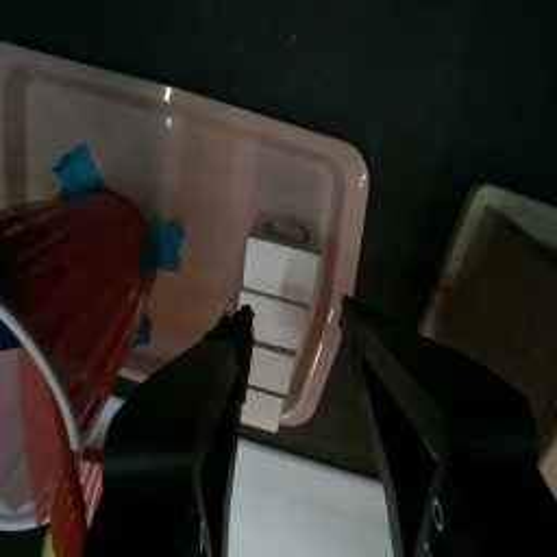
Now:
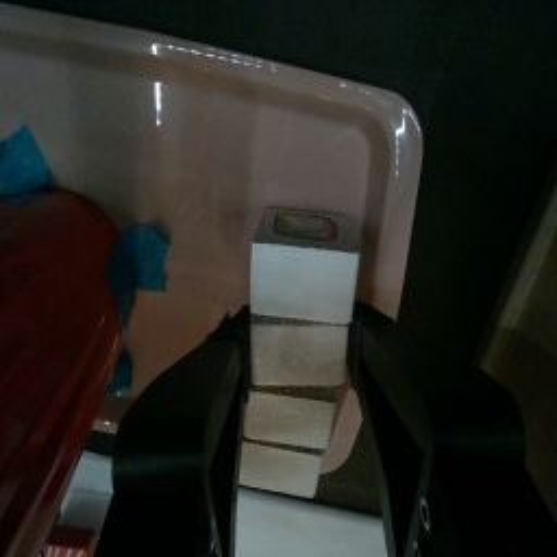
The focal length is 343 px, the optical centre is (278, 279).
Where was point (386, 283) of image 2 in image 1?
[343, 279]
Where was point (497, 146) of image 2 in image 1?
[425, 185]
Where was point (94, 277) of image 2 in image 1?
[130, 256]
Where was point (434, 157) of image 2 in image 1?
[380, 189]
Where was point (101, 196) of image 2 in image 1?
[135, 198]
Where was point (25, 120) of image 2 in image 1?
[84, 139]
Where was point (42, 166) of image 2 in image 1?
[94, 173]
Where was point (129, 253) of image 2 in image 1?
[153, 241]
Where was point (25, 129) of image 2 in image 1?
[83, 145]
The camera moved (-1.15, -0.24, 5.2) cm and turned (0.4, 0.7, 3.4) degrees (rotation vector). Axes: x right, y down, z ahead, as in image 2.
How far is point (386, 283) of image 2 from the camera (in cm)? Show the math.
Match in image 1: (343, 279)
Lens distortion: small
With the camera's turn undone = (343, 279) rotated by (-0.4, -0.7, -3.4) degrees = (339, 278)
Parallax in x = 339 − 386 = -47 px
Pixels from centre = 339 − 278 = 61 px
Depth = (focal length × move right − pixels from centre × move ahead) / parallax = (343 × (-1.15) − 61 × 5.2) / (-47) = (-394.45 − 317.2) / (-47) = -711.65 / (-47) = 15.1 cm
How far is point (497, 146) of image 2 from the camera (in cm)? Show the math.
Match in image 1: (425, 185)
Lens distortion: small, but non-square pixels can throw off triangulation
Estimated depth ≈ 13.4 cm
